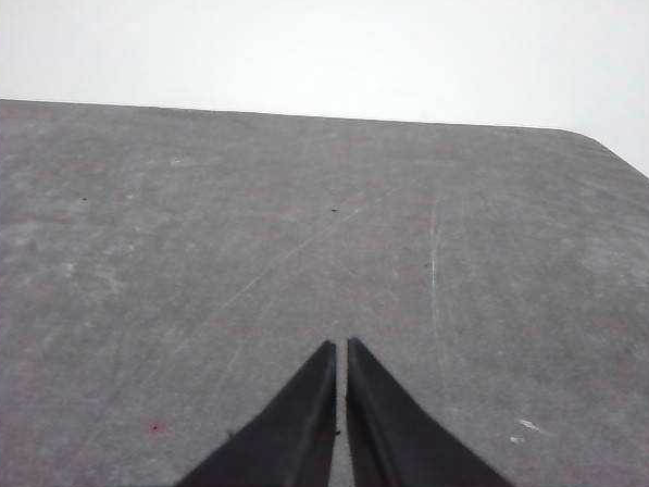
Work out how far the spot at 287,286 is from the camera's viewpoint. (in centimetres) 35.8 centimetres
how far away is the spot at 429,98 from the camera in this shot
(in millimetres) 707 millimetres
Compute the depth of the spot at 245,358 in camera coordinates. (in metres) 0.295 metres
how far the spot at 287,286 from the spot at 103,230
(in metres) 0.168 metres
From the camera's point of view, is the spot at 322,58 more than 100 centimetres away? No
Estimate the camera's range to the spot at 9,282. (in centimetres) 34.6 centimetres
